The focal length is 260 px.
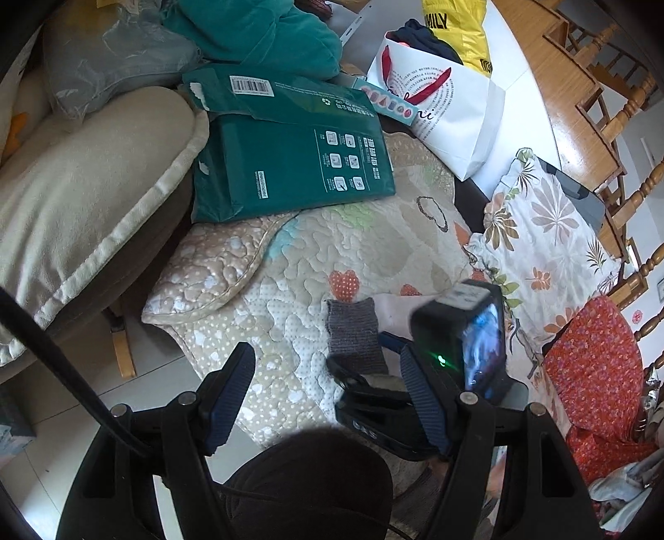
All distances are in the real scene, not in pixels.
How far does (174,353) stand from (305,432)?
1.135 feet

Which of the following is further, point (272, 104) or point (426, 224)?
point (426, 224)

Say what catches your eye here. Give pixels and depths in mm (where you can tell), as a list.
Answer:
- floral pillow (539,233): 508 mm
- white paper bag (448,108): 501 mm
- cuff (352,337): 256 mm
- green packet (290,154): 270 mm
- beige cushion (82,199)

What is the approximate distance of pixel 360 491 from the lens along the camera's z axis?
0.158 m

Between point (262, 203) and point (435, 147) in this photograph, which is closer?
point (262, 203)

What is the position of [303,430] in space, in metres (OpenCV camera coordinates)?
(-0.027, 0.155, 0.211)

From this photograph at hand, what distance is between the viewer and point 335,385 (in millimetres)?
230

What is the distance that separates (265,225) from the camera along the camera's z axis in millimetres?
262

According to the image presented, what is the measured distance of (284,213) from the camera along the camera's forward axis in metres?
0.287

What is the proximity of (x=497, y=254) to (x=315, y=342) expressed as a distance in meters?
0.555

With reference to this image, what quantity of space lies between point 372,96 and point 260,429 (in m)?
0.586

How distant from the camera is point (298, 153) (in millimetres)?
278

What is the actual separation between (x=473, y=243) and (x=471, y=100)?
0.380 m

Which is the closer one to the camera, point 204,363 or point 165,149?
point 165,149

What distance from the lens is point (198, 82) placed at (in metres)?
0.190

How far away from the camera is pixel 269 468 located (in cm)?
16.2

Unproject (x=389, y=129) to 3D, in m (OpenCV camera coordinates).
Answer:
(0.131, -0.322, 0.511)

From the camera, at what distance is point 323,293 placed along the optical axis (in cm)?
26.4
